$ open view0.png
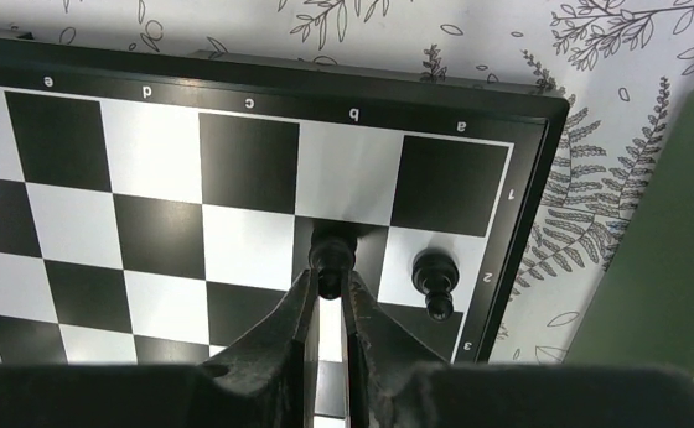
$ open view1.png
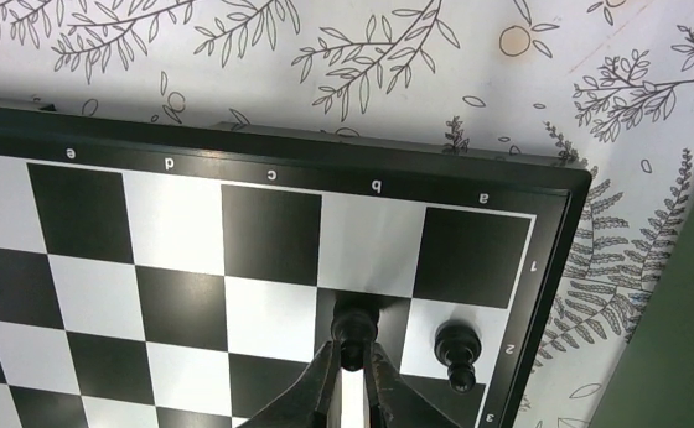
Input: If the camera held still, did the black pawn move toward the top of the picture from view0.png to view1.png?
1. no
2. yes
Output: 1
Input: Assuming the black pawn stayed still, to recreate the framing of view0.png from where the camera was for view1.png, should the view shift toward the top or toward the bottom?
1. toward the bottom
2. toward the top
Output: 1
